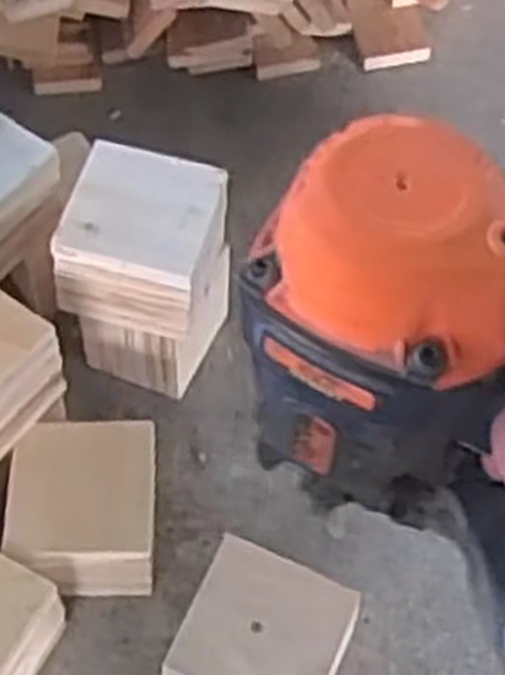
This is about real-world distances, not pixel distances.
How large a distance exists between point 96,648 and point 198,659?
112 millimetres

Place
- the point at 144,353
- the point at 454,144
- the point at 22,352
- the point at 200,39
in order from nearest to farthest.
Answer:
the point at 454,144 → the point at 22,352 → the point at 144,353 → the point at 200,39

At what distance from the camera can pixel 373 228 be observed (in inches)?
16.94

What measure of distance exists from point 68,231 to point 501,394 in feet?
1.065

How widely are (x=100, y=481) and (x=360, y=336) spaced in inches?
12.68

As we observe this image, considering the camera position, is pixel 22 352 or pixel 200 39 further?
pixel 200 39

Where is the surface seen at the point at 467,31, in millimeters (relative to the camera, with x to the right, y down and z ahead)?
(201, -285, 1071)

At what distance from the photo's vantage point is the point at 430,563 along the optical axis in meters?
0.800

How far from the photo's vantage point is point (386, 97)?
3.424 ft

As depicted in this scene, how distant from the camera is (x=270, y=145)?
1005mm

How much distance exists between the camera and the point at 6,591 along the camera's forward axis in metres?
0.688

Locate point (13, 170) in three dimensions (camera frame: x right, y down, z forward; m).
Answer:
(-0.161, -0.112, 0.765)

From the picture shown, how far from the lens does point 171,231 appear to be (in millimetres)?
731

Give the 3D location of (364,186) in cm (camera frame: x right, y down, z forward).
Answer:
(4.4, -5.9, 44.7)

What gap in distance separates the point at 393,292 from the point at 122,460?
0.346m

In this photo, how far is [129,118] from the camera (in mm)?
1029

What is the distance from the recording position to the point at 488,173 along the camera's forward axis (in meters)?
0.468

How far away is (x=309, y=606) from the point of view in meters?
0.692

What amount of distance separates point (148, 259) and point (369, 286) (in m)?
0.298

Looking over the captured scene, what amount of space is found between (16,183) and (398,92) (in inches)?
16.61

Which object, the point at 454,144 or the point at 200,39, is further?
the point at 200,39

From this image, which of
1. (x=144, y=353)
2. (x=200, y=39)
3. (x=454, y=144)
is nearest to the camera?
(x=454, y=144)

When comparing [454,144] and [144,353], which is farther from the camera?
[144,353]
